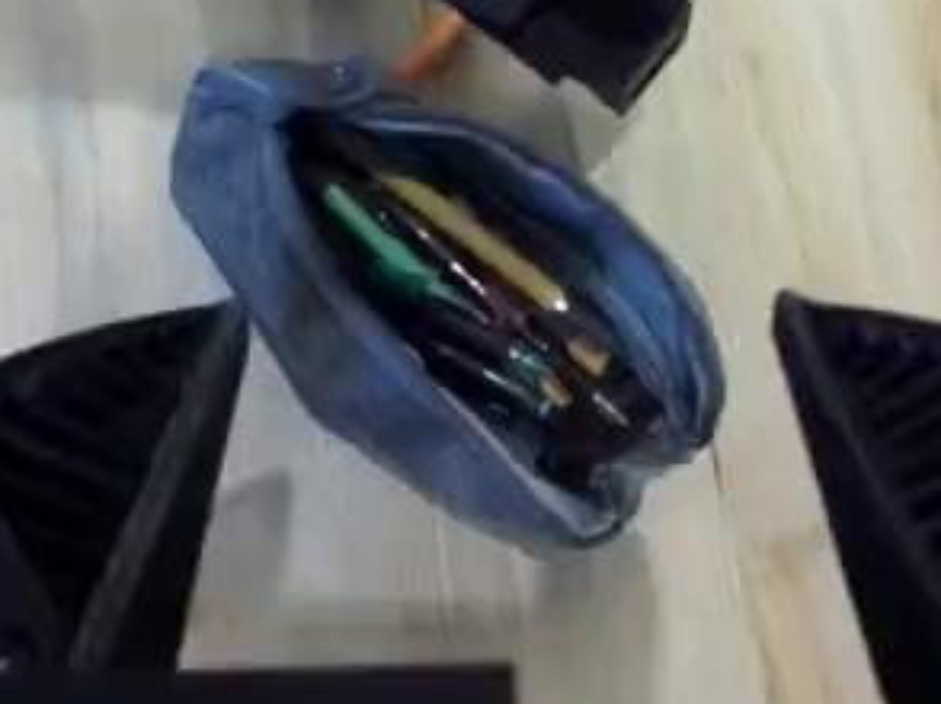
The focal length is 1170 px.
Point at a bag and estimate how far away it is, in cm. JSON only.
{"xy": [372, 395], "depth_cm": 38.9}
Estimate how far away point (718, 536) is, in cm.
47.3
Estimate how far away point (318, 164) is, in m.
0.430
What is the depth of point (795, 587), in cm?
47.5
